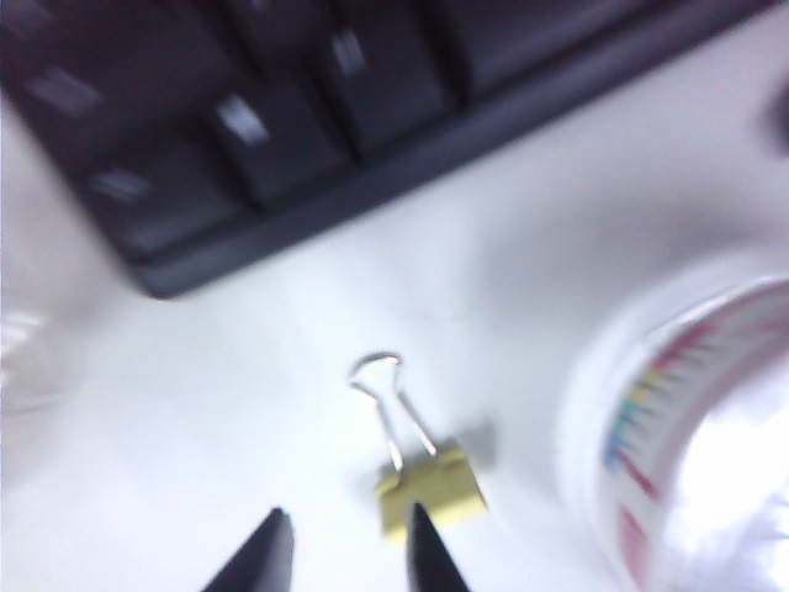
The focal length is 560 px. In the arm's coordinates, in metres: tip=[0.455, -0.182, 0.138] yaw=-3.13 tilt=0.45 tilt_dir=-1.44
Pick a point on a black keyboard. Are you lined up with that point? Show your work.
Black keyboard: at (308, 111)
Where the gripper would land: (380, 429)
Error right in the picture ≈ -0.012 m
Error up in the picture ≈ 0.073 m
Picture right, in the arm's axes = (cos(yaw), sin(yaw)) = (cos(-3.13), sin(-3.13)) = (-1.000, -0.012)
Picture up, in the arm's axes = (-sin(yaw), cos(yaw)) = (0.012, -1.000)
Move = error right * picture right + error up * picture up = -0.012 * (-1.000, -0.012) + 0.073 * (0.012, -1.000) = (0.013, -0.073) m
New position = tip + move = (0.455, -0.182) + (0.013, -0.073) = (0.468, -0.255) m
Distance to move = sqrt(0.013^2 + (-0.073)^2) = 0.074 m
Lined up (within 0.02 m)? 0.074 >= 0.02, so no
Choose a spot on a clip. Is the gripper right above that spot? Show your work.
Clip: at (427, 487)
Where the gripper would land: (380, 429)
Error right in the picture ≈ 0.013 m
Error up in the picture ≈ -0.013 m
Picture right, in the arm's axes = (cos(yaw), sin(yaw)) = (cos(-3.13), sin(-3.13)) = (-1.000, -0.012)
Picture up, in the arm's axes = (-sin(yaw), cos(yaw)) = (0.012, -1.000)
Move = error right * picture right + error up * picture up = 0.013 * (-1.000, -0.012) + (-0.013) * (0.012, -1.000) = (-0.013, 0.013) m
New position = tip + move = (0.455, -0.182) + (-0.013, 0.013) = (0.442, -0.169) m
Distance to move = sqrt((-0.013)^2 + 0.013^2) = 0.018 m
Lined up (within 0.02 m)? 0.018 < 0.02, so yes
